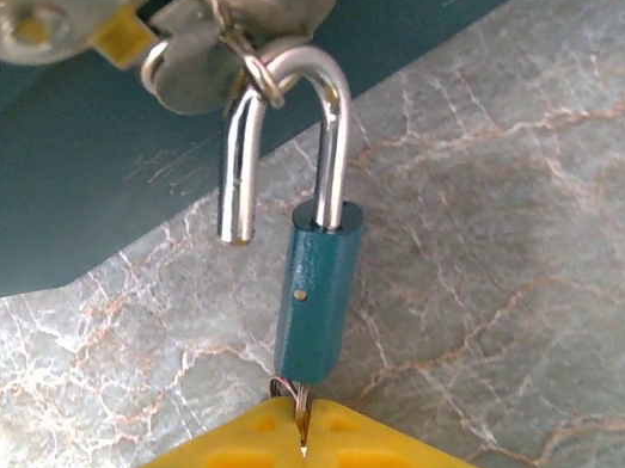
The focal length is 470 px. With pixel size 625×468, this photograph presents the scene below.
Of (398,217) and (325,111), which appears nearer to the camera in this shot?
(325,111)

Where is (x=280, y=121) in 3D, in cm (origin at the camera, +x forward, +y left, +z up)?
(8.6, 0.6, 2.1)

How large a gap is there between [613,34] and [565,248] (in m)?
0.037

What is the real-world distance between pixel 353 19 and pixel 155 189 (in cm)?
4.6

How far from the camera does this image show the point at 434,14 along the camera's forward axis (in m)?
0.076

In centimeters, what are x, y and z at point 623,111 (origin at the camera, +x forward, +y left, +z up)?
(7.9, -5.2, 2.1)

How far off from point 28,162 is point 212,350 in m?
0.055

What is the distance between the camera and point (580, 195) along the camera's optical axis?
0.081 meters

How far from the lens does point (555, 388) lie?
8.3 centimetres

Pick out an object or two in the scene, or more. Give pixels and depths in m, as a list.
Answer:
- teal padlock (316, 285): 0.076 m

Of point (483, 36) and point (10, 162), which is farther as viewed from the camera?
point (483, 36)

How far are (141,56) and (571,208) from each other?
0.072 metres

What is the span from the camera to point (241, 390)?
0.100 m

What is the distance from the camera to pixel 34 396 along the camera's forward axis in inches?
4.58

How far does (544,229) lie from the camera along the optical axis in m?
0.083

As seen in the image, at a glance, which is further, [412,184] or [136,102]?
[412,184]

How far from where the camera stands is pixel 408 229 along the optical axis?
89 millimetres

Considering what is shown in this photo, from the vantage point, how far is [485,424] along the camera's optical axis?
8.6 centimetres
